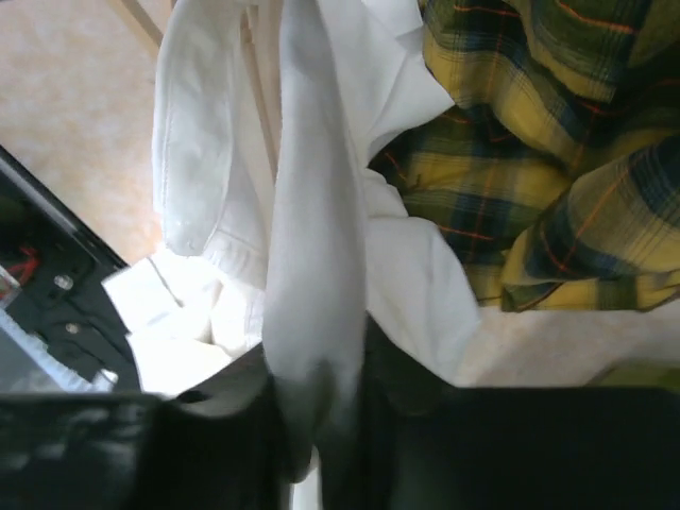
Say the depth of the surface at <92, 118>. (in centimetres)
I'd estimate 47.0 cm.
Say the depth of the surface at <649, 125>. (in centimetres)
I'd estimate 24.1 cm.
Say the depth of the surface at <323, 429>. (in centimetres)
I'd estimate 10.5 cm.
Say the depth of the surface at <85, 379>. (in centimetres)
I'd estimate 42.6 cm.
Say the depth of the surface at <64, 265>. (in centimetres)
I'd estimate 44.1 cm.
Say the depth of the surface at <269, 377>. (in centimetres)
I'd estimate 8.8 cm.
